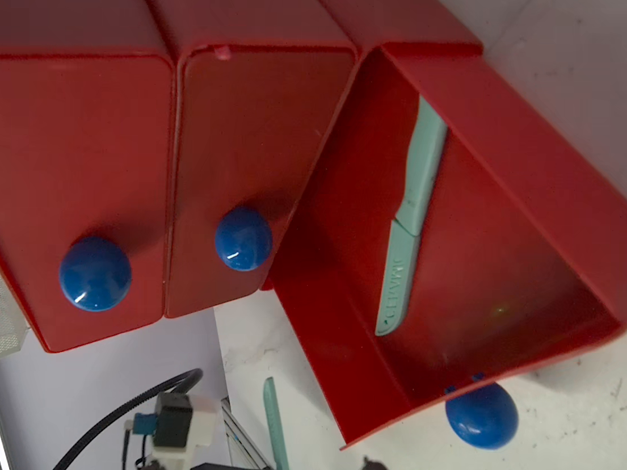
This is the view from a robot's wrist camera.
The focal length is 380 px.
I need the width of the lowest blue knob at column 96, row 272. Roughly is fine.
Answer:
30 millimetres
